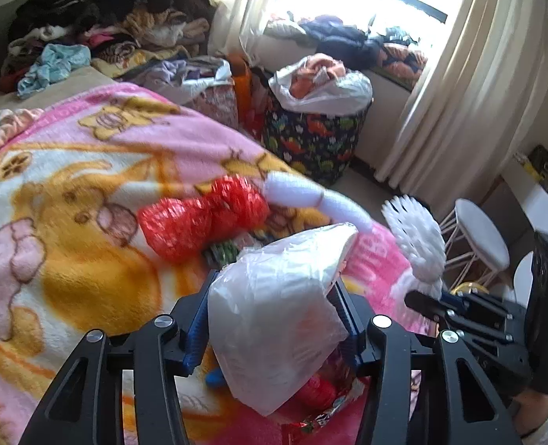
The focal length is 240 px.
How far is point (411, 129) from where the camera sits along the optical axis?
1.043 metres

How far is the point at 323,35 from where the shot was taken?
114.0 centimetres

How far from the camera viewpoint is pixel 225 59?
1266 mm

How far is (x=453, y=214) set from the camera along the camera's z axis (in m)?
0.793

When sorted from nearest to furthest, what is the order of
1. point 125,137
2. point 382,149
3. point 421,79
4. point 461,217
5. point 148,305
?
point 148,305, point 125,137, point 461,217, point 421,79, point 382,149

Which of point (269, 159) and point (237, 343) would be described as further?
point (269, 159)

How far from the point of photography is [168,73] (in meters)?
0.982

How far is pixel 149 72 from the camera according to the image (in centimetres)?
99.6

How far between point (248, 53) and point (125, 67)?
2.687ft

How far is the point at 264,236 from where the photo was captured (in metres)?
0.294

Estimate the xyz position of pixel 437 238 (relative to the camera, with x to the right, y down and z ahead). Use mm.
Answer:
(103, 10, 127)

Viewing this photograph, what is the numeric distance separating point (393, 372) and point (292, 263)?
5.6 centimetres

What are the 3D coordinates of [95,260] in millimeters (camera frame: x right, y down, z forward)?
(-184, 41, 199)

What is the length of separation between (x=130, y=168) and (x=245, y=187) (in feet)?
0.655

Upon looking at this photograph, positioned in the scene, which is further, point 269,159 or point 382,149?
point 382,149

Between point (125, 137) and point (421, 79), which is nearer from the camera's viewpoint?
point (125, 137)

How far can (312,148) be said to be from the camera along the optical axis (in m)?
1.135

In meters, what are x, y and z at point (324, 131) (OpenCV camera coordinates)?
(0.234, -0.419, 1.048)

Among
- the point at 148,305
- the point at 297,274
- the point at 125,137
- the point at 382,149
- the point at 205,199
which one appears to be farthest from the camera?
the point at 382,149

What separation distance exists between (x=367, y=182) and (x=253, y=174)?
1.274 metres

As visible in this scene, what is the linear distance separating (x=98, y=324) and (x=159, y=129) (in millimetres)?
369

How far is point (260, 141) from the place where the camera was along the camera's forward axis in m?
1.420

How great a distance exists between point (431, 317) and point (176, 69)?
1405 millimetres
